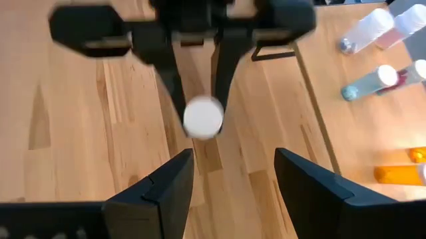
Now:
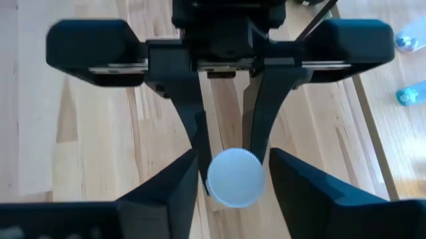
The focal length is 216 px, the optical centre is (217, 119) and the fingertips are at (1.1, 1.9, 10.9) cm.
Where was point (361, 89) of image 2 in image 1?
[310, 86]
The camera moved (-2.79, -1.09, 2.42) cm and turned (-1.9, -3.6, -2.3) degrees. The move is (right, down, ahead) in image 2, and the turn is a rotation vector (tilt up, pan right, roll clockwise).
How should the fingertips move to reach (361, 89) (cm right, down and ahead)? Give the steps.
Match in image 1: (310, 86)
Lens distortion: small
Without the rotation = (310, 86) rotated by (1.9, 3.6, 2.3) degrees = (329, 82)
Parallax in x = 329 - 361 = -32 px
Pixels from centre = 329 - 217 = 112 px
Depth = (focal length * move right - pixels from centre * move ahead) / parallax = (216 * (-2.79) - 112 * 2.42) / (-32) = (-602.64 - 271.04) / (-32) = -873.68 / (-32) = 27.3 cm
Right of the camera ~ 18.4 cm
Down from the camera ~ -3.8 cm
From the fingertips = (right, down, depth) - fingertips = (18.4, -3.8, 27.3) - (1.1, 1.9, 10.9) = (17.3, -5.7, 16.4) cm
Is that point where the fingertips would close? no
